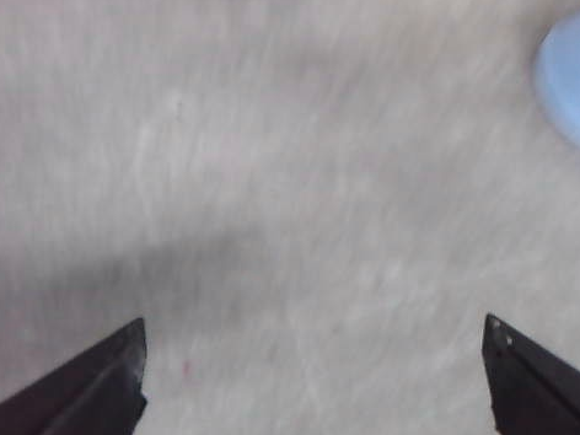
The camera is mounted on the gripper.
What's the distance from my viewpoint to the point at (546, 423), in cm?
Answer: 9.5 centimeters
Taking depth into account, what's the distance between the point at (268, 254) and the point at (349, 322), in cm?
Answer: 5.0 centimeters
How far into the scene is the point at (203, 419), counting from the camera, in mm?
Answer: 235 millimeters
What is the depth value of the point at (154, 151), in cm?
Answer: 25.9 centimeters
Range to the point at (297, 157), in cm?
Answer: 28.0 centimeters
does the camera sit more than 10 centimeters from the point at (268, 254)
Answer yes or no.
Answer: yes
